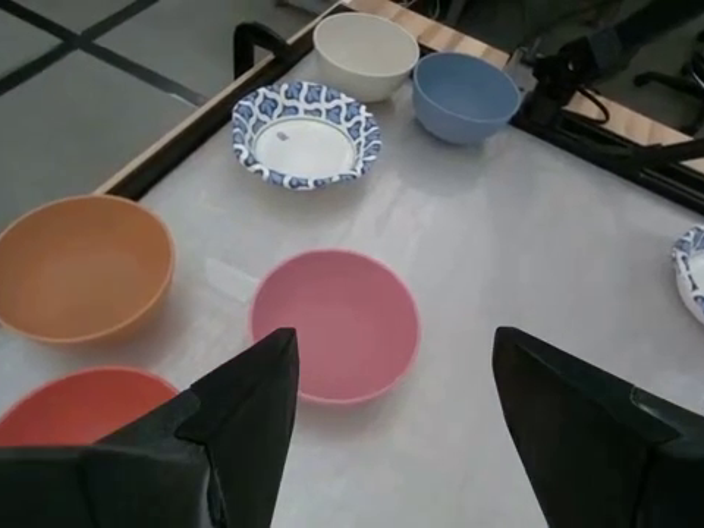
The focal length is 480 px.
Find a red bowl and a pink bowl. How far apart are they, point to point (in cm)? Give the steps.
Red bowl: at (77, 408), depth ≈ 36.6 cm
Pink bowl: at (335, 323), depth ≈ 46.8 cm
Offset across the image ≈ 20.5 cm
Depth offset = 46.8 - 36.6 = 10.2 cm
Straight-line distance = sqrt(offset across the image^2 + depth offset^2) = sqrt(20.5^2 + 10.2^2) = 22.9 cm
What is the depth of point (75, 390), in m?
0.359
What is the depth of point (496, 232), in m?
0.607
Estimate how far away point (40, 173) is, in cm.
135.2
